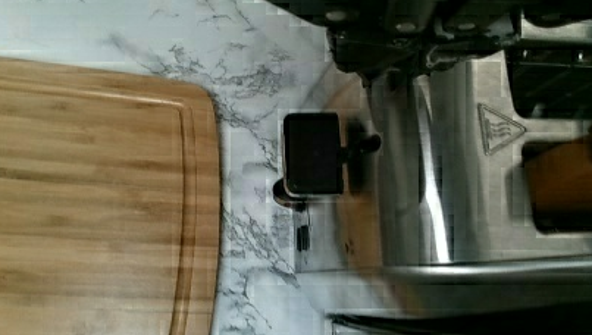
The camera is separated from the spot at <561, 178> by 17.8 centimeters.
